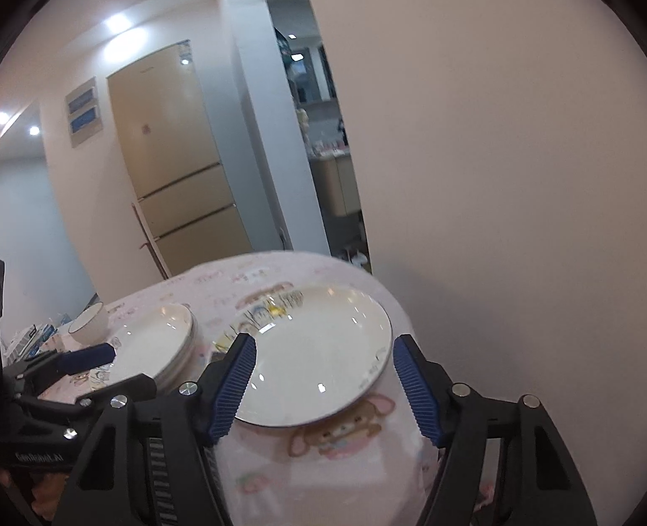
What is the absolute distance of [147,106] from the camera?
0.929m

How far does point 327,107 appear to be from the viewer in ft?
5.703

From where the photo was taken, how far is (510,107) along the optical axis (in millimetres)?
169

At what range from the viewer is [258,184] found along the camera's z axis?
1.833 metres

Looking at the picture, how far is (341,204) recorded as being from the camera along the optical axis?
5.436ft

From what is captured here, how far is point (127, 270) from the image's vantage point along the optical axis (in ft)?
5.163

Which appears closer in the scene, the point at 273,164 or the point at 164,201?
the point at 164,201

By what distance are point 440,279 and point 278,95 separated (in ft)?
4.519

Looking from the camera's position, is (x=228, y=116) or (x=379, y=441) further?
(x=228, y=116)

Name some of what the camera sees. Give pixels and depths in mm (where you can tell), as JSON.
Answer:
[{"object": "bowl", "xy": [89, 323]}, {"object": "single plate", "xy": [320, 360], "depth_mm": 268}]

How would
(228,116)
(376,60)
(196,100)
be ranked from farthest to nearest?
(228,116) → (196,100) → (376,60)

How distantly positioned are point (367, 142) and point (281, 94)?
1.134 meters

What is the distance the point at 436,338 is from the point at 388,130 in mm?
398

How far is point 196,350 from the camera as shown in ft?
1.017

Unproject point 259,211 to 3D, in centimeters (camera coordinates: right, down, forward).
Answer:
(-48.8, -39.7, 191.1)

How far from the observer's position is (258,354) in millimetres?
293

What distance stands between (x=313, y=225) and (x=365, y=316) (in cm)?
138.6

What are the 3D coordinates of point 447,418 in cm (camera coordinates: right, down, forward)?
(4.0, 5.0, 6.5)
